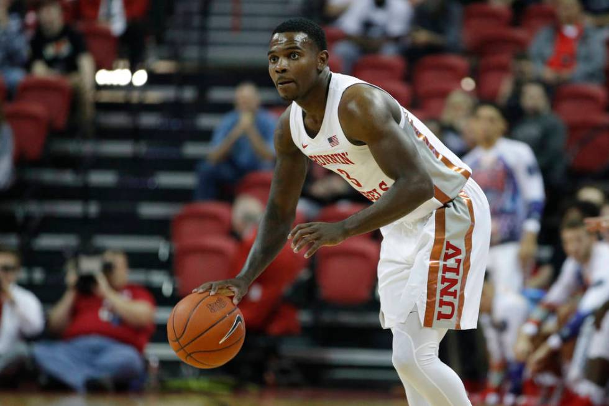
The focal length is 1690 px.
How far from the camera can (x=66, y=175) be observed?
61.3 ft

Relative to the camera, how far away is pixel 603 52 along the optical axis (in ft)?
64.0

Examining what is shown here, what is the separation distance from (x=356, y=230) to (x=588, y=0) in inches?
680

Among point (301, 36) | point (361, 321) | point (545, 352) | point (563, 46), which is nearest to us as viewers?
point (301, 36)

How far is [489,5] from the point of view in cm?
2224

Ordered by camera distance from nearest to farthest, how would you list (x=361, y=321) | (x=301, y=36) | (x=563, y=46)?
(x=301, y=36), (x=361, y=321), (x=563, y=46)

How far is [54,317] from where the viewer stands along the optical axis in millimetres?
13775

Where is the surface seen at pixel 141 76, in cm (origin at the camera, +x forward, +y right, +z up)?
(1909, -184, 142)

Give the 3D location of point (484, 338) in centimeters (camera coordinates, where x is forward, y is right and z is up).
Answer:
(1407, 150, -113)

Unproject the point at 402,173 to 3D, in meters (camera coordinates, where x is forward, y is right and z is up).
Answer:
(6.39, 0.37, 0.11)

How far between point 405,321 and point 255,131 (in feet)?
31.7

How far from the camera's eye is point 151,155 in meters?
18.8

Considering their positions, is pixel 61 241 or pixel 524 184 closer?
pixel 524 184

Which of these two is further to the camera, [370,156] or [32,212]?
[32,212]

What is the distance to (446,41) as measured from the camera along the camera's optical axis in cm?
2210

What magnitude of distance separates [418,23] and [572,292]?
9.62 metres

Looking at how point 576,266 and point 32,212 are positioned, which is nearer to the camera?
point 576,266

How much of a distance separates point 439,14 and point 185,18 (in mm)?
3426

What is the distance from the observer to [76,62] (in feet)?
61.4

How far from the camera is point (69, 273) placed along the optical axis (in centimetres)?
1482

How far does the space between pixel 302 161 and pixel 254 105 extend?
898 centimetres

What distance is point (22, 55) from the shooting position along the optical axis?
19303 mm

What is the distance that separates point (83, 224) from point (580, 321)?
6.41 meters
